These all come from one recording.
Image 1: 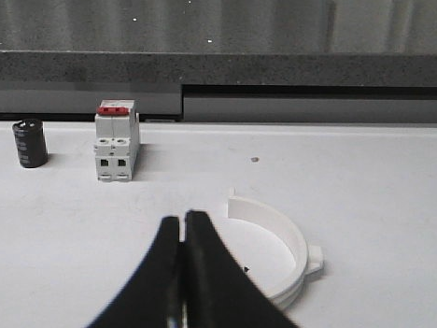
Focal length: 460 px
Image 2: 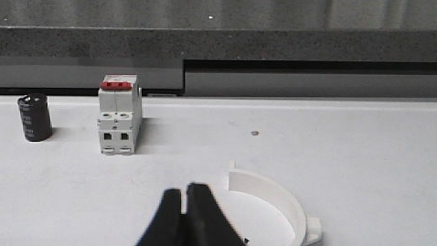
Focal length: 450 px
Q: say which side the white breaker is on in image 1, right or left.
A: Left
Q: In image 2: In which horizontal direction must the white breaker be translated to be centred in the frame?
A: Right
